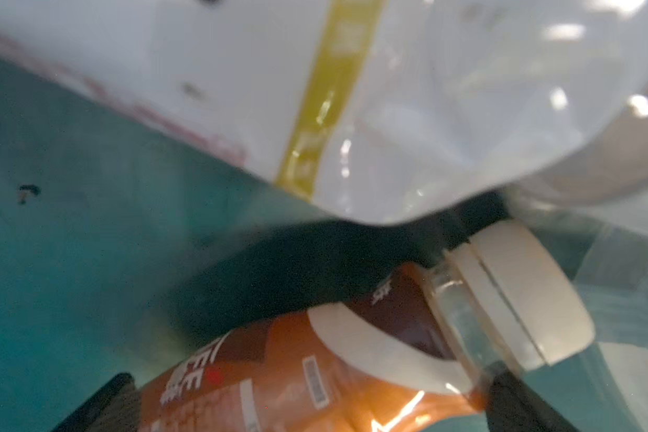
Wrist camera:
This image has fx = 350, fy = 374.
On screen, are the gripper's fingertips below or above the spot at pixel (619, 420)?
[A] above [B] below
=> A
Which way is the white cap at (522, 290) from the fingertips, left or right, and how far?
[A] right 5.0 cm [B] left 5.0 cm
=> A
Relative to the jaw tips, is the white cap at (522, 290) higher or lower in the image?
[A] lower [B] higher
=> B
